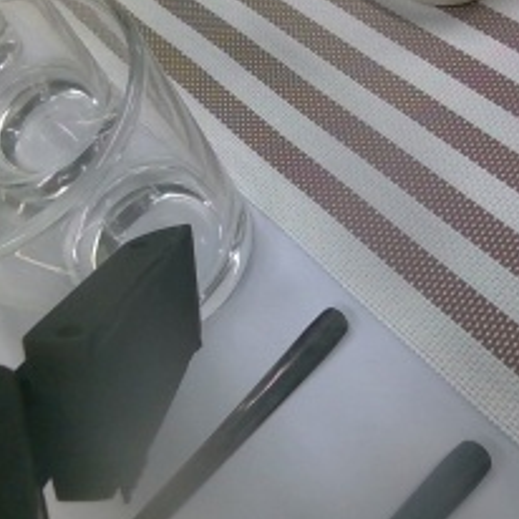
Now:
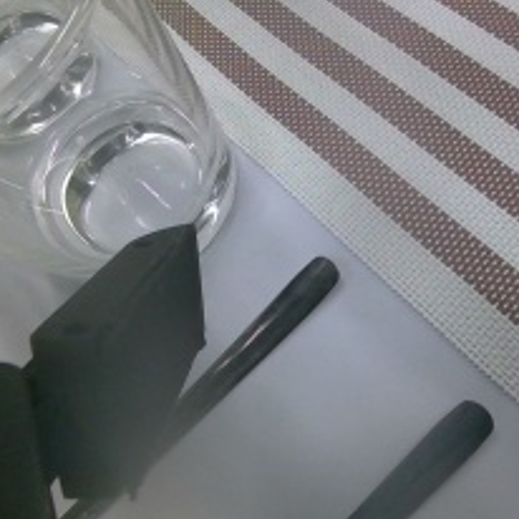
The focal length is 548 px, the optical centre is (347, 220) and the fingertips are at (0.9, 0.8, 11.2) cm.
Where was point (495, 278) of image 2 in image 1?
[490, 325]
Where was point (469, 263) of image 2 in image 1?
[467, 311]
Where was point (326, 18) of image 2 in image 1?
[328, 80]
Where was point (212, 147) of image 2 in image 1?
[229, 205]
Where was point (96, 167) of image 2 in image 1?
[124, 225]
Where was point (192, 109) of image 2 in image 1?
[206, 169]
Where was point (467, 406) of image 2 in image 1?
[467, 446]
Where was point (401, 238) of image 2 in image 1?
[404, 289]
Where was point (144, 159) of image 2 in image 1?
[167, 217]
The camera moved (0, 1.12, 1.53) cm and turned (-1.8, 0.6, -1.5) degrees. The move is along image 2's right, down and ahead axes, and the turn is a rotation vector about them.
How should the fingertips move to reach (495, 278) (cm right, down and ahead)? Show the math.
In image 1: (490, 325)
Lens distortion: small
Without the rotation = (490, 325) rotated by (1.8, -0.6, 1.5) degrees = (481, 311)
Shift in y = 311 - 278 = 33 px
Pixels from centre = 311 - 220 = 91 px
Depth = (focal length * move down - pixels from centre * move ahead) / shift = (548 * 1.12 - 91 * 1.53) / 33 = (613.76 - 139.23) / 33 = 474.53 / 33 = 14.4 cm
Right of the camera = (x - centre x) * depth / focal length = (495 - 347) * 14.4 / 548 = 3.9 cm
Down from the camera = (y - centre y) * depth / focal length = (278 - 220) * 14.4 / 548 = 1.5 cm
From the fingertips = (right, down, depth) - fingertips = (3.9, 1.5, 14.4) - (0.9, 0.8, 11.2) = (3.0, 0.7, 3.2) cm
Between the fingers? no
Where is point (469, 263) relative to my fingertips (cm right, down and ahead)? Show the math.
In image 1: (467, 311)
Lens distortion: small
Without the rotation = (467, 311) rotated by (1.8, -0.6, 1.5) degrees = (458, 296)
Shift in y = 296 - 263 = 33 px
Pixels from centre = 296 - 220 = 76 px
Depth = (focal length * move down - pixels from centre * move ahead) / shift = (548 * 1.12 - 76 * 1.53) / 33 = (613.76 - 116.28) / 33 = 497.48 / 33 = 15.1 cm
Right of the camera = (x - centre x) * depth / focal length = (469 - 347) * 15.1 / 548 = 3.4 cm
Down from the camera = (y - centre y) * depth / focal length = (263 - 220) * 15.1 / 548 = 1.2 cm
From the fingertips = (right, down, depth) - fingertips = (3.4, 1.2, 15.1) - (0.9, 0.8, 11.2) = (2.5, 0.4, 3.9) cm
Between the fingers? no
